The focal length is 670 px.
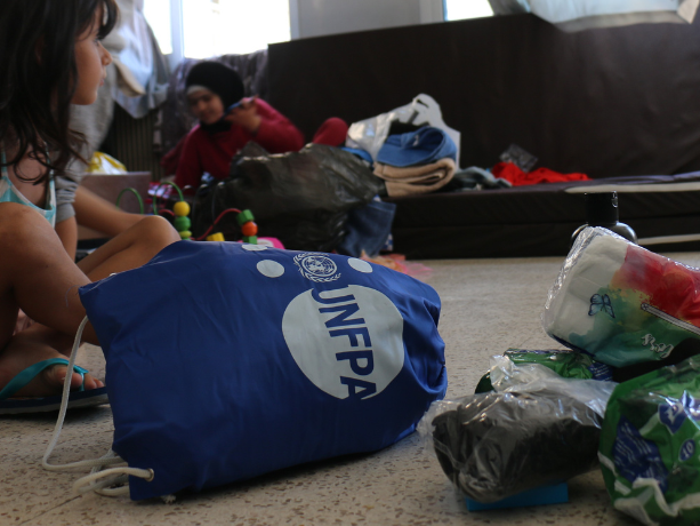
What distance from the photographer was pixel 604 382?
669 millimetres

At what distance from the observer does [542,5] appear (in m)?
3.08

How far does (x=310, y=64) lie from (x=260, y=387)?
3.16 m

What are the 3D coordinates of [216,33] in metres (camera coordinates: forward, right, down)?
(4.29, -0.84, -1.45)

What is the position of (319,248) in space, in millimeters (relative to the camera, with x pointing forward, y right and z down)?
(2526, -115, -53)

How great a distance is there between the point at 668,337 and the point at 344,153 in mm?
2053

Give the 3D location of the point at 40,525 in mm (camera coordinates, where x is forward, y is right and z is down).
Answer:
(608, -274, 232)

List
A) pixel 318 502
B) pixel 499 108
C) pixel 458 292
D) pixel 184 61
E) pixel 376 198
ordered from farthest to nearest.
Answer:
pixel 184 61
pixel 499 108
pixel 376 198
pixel 458 292
pixel 318 502

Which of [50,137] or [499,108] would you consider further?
[499,108]

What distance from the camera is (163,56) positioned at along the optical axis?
13.8ft

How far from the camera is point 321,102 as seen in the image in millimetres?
3555

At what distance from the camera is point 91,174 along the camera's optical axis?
9.71ft

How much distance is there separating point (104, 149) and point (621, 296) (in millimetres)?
4086

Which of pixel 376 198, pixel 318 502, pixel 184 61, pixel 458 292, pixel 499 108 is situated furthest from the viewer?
pixel 184 61

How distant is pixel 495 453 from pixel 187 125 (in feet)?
12.5

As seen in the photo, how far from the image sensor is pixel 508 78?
325 cm

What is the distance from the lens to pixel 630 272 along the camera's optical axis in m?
0.68

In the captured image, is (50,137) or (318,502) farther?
(50,137)

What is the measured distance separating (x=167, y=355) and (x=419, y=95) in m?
2.86

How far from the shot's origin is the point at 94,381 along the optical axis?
100 cm

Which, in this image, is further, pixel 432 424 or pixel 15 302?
pixel 15 302

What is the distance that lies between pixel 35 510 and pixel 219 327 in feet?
0.78

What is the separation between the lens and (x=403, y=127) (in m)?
3.01
